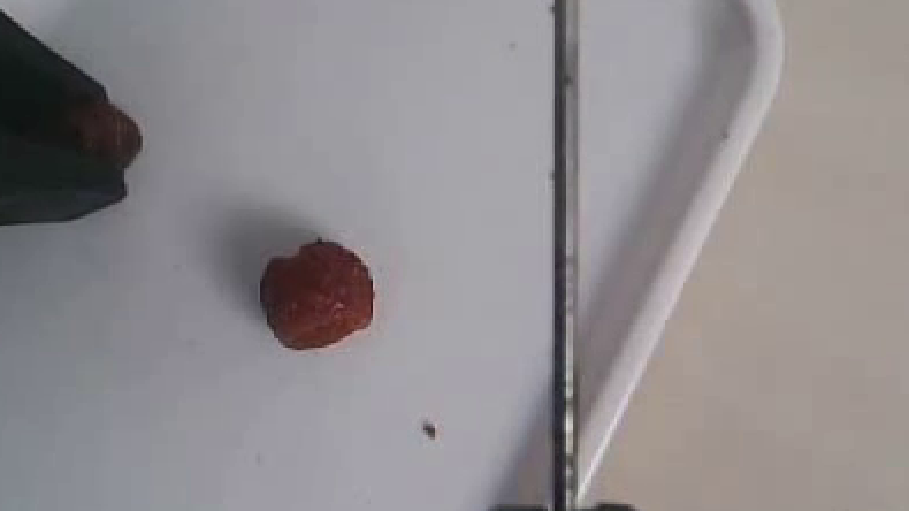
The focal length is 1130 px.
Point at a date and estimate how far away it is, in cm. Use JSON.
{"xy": [318, 293], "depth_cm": 24.9}
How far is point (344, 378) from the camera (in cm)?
26.4
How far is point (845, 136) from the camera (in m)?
0.26
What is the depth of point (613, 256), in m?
0.26
